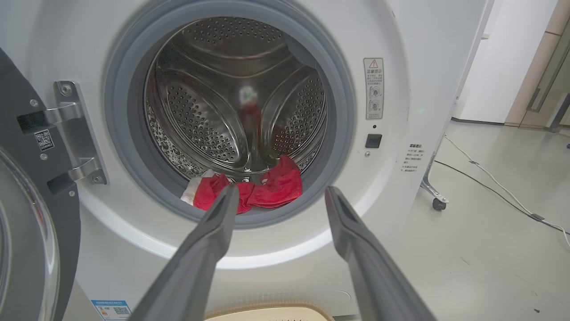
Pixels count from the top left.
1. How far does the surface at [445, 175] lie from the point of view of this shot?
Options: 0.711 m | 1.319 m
1.319 m
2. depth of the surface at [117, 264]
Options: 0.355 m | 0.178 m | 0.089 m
0.355 m
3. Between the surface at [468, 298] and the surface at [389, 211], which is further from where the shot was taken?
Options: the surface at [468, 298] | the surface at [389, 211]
the surface at [468, 298]
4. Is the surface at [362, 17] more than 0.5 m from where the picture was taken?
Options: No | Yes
No
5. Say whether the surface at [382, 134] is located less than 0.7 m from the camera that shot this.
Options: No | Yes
Yes
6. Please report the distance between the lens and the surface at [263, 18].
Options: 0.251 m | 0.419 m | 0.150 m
0.251 m
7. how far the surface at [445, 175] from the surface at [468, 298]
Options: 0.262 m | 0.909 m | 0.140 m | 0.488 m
0.909 m
